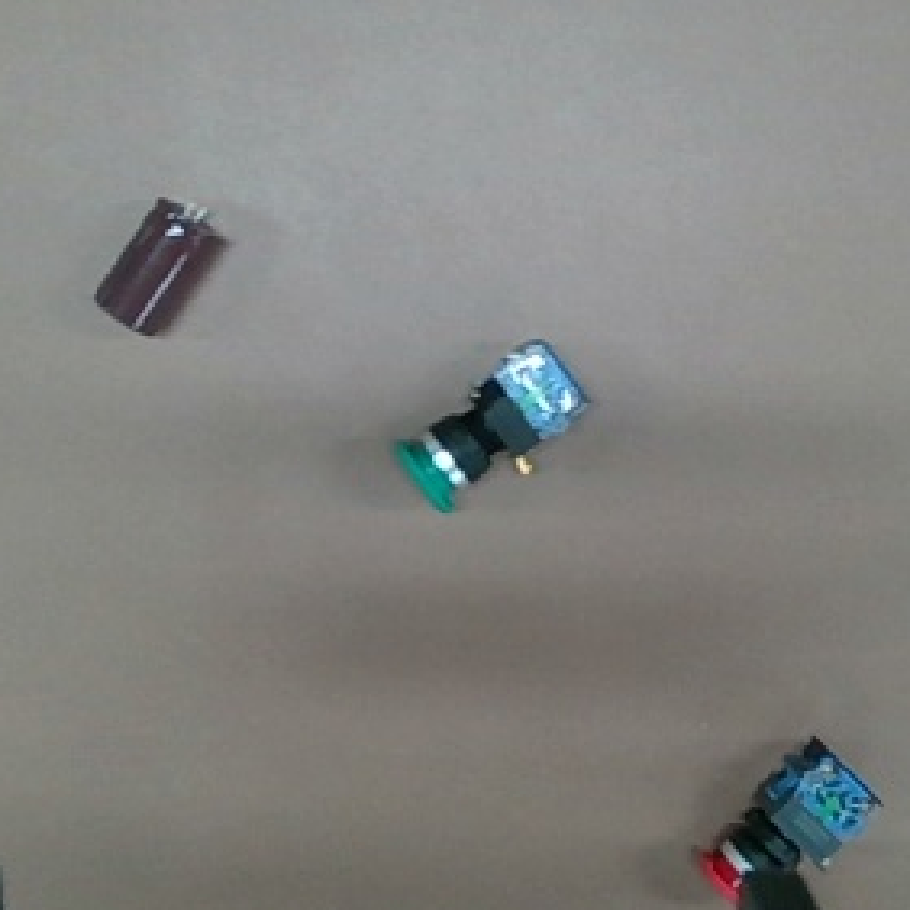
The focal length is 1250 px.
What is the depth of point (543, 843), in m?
0.566
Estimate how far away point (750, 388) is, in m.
0.535
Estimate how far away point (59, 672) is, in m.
0.554
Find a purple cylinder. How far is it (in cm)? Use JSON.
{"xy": [172, 250], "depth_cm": 50.2}
